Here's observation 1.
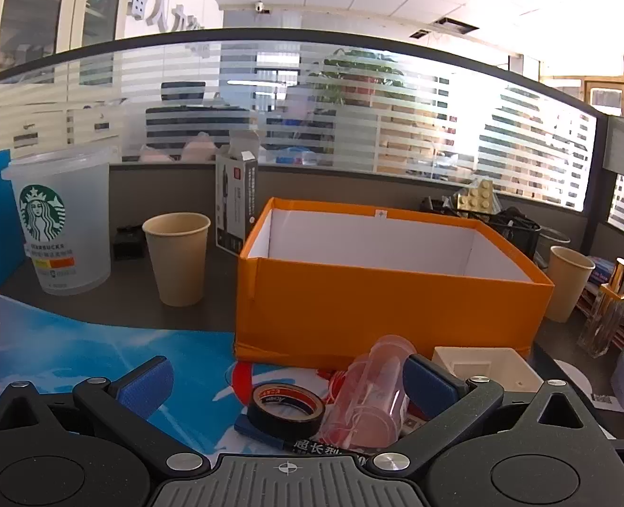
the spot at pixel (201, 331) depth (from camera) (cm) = 34.1
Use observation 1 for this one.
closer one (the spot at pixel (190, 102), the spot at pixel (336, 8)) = spot at pixel (190, 102)
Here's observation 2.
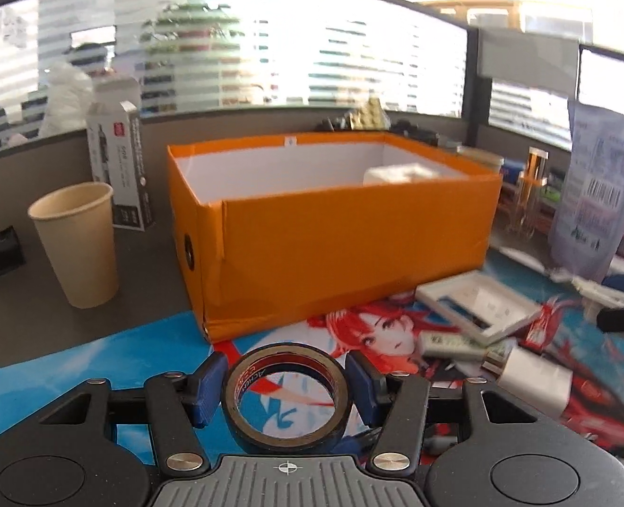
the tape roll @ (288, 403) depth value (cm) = 19.7
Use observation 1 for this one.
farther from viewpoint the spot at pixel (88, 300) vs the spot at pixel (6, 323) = spot at pixel (88, 300)
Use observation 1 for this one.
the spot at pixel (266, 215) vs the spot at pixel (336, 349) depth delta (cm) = 11.6
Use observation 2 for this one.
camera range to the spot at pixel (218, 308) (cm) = 22.3
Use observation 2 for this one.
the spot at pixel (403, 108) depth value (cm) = 60.4
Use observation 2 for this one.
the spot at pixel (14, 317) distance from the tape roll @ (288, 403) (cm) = 26.3
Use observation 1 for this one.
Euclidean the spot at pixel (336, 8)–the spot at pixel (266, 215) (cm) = 488.5
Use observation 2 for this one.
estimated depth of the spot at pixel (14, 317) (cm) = 23.4
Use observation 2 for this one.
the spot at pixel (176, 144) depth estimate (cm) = 43.3
